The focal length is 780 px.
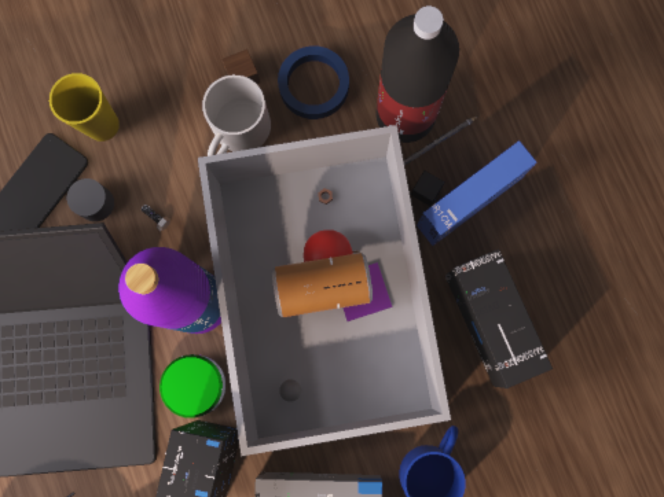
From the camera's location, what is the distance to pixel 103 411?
3.493ft

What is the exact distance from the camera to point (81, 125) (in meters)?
1.031

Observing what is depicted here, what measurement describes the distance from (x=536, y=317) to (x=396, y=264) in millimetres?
210

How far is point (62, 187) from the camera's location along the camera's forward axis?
1.116m

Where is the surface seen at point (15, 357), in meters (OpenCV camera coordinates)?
(-0.435, 0.151, 1.077)

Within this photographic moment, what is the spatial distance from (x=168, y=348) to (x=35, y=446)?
22.0 cm

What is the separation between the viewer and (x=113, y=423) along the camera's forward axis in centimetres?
106.2

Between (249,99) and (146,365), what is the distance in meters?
0.407

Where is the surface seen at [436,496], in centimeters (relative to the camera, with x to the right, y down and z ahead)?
(14.2, 33.6, 104.8)

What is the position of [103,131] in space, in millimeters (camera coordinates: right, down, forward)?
(-318, -164, 1089)

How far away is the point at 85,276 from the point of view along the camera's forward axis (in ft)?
3.305

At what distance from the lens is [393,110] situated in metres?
1.010

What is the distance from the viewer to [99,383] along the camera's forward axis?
1069mm

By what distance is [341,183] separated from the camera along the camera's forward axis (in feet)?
3.661

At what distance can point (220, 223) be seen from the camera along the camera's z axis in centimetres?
105.4
